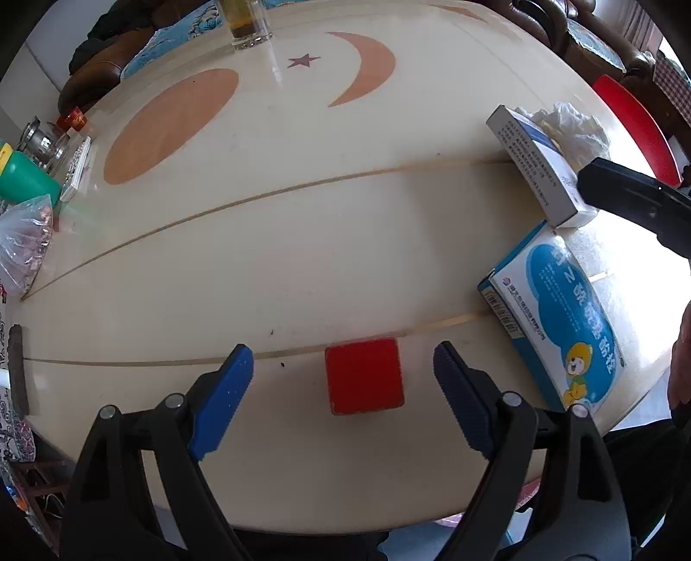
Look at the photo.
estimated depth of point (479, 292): 5 in
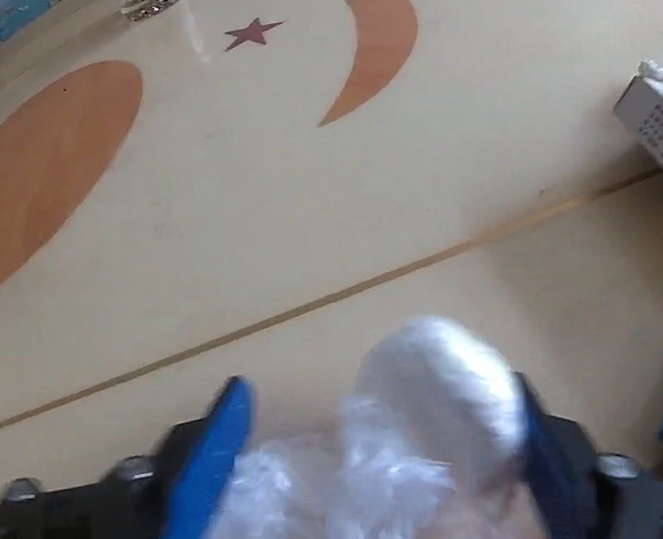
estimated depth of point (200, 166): 7 in
